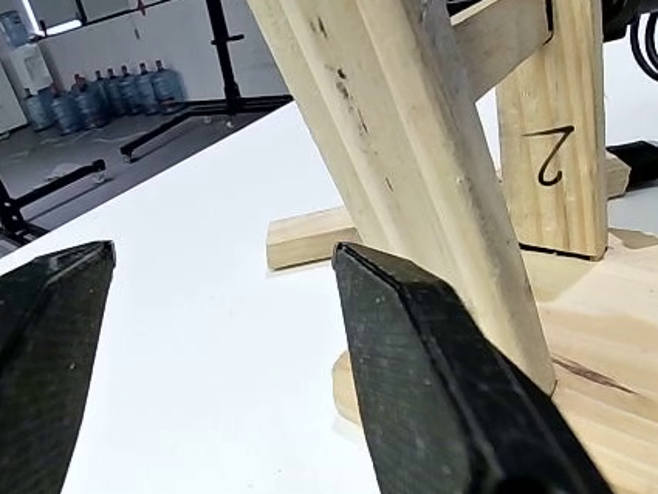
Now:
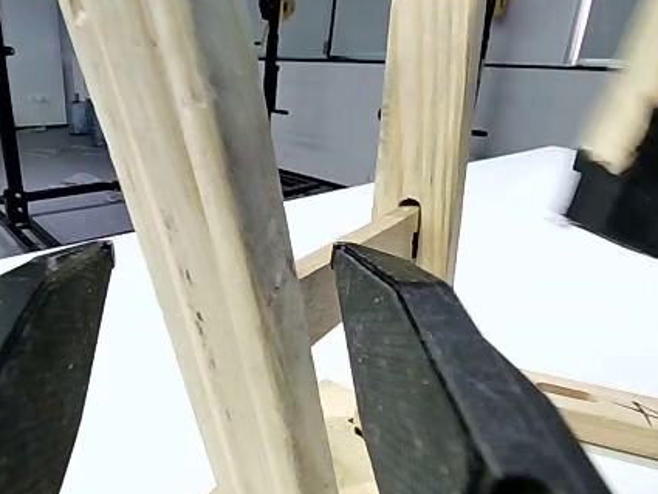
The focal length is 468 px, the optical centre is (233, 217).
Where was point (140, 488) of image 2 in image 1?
[254, 412]
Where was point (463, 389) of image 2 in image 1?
on the gripper
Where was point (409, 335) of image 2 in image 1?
on the gripper
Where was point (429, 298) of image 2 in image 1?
on the gripper
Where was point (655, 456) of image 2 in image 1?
out of view
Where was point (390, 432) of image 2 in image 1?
on the gripper
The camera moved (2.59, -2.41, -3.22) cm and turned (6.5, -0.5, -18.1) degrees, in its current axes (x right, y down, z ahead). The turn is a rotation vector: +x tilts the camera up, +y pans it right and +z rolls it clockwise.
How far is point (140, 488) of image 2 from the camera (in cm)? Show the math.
Same point in image 1: (254, 412)
Lens distortion: small
With the camera's turn undone = (254, 412) rotated by (-6.5, 0.5, 18.1) degrees = (186, 474)
Shift in x = 186 - 140 = 46 px
Pixels from centre = 186 - 233 = -47 px
Depth = (focal length * move right - pixels from centre * move ahead) / shift = (468 * 2.59 - (-47) * (-3.22)) / 46 = (1212.12 - 151.34) / 46 = 1060.78 / 46 = 23.1 cm
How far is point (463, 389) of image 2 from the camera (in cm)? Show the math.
Same point in image 1: it moves with the camera, so can't triangulate
Depth by eye ~ 5.6 cm
